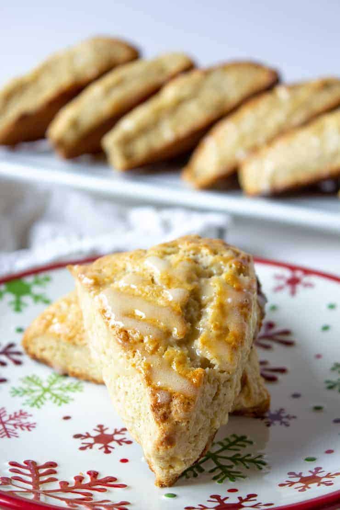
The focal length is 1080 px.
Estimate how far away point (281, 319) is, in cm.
52.9
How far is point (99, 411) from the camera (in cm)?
44.9
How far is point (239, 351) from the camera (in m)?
0.401
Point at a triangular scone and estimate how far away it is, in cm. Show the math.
Position in the image: (171, 342)
Endpoints: (171, 242), (172, 483)
Apparent size = sqrt((172 - 171)^2 + (483 - 242)^2) = 241 px
True size: about 9.0 cm
Depth = focal length * true size / apparent size = 1080 * 9.0 / 241 = 40.3 cm
